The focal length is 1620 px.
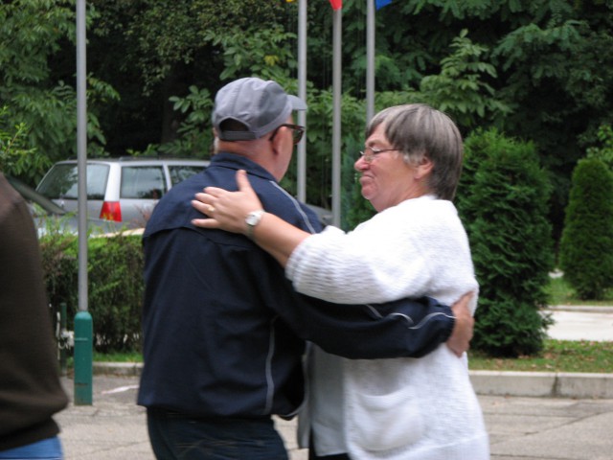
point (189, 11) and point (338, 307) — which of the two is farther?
point (189, 11)

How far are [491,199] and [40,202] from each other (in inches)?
267

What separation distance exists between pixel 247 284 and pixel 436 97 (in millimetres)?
23303

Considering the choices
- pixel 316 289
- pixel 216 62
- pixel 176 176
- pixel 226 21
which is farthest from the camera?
pixel 216 62

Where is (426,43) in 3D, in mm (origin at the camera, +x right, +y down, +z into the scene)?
(2649, -4105, 35724)

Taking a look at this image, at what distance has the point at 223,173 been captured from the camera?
3789mm

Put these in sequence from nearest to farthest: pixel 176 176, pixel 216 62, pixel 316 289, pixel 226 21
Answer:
pixel 316 289
pixel 176 176
pixel 226 21
pixel 216 62

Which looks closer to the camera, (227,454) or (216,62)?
(227,454)

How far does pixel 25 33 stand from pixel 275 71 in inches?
233

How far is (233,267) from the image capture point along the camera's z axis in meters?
3.59

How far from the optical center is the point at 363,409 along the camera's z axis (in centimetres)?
365

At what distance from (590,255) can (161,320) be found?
807 inches

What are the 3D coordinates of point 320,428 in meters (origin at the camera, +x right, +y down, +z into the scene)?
(0.03, 0.46, 3.79)

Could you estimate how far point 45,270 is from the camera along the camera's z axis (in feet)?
44.2

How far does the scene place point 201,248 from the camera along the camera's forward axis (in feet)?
11.8

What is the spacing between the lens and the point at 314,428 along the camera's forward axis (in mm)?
3813

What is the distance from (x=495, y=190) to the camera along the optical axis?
1455 cm

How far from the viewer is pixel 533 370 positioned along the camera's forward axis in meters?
13.5

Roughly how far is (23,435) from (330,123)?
2046 centimetres

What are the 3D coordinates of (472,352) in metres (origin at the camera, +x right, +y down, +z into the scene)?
(1.51, 1.11, 14.73)

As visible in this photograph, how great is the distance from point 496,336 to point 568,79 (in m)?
21.1

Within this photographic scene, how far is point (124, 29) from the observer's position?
35767 millimetres

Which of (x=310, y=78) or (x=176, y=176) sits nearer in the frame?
(x=176, y=176)
